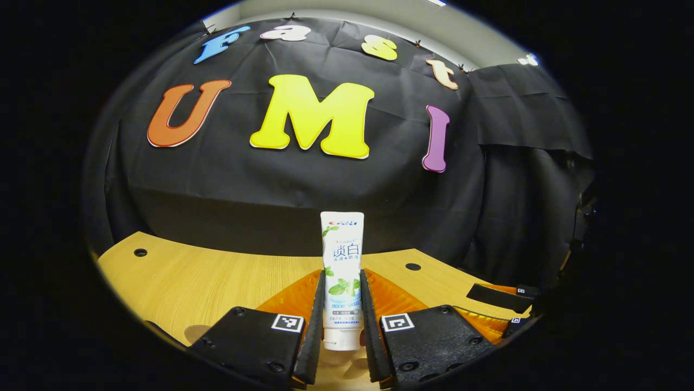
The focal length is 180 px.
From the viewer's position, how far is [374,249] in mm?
558

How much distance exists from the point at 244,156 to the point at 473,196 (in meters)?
0.971

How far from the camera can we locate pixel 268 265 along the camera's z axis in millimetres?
393

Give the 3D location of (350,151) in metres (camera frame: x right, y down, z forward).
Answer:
(0.017, -0.155, 0.482)

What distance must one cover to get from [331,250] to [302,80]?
0.554 meters

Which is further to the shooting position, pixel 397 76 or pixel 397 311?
pixel 397 76

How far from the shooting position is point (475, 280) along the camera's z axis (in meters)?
0.370

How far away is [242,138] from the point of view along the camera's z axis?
1.221 feet

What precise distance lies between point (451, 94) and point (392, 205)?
718 mm

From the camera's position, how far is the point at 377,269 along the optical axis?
0.452 meters

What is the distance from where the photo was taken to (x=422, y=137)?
0.557m

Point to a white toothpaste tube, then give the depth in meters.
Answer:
[342, 244], 0.132 meters

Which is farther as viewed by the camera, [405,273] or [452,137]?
[452,137]

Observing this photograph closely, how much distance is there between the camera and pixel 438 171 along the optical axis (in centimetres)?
58.0

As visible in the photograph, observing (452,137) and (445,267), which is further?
(452,137)

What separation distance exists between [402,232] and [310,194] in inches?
13.96

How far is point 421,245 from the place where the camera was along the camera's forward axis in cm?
62.1

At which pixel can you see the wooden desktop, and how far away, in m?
(217, 282), 0.250 m

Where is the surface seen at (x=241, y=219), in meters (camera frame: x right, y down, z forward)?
(-0.268, 0.058, 0.390)
